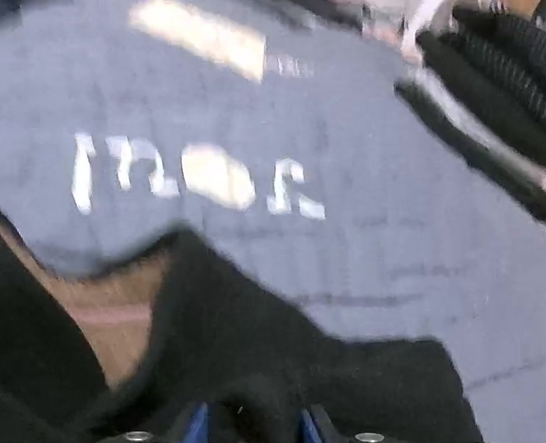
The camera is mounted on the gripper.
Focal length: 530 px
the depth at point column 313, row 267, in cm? 33.9 centimetres
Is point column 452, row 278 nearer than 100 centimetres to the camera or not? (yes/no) Yes
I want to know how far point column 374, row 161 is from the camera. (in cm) 52.8 centimetres
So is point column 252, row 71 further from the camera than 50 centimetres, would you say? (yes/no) Yes
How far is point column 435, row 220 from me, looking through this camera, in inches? 18.6 inches
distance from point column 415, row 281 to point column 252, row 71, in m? 0.360 metres
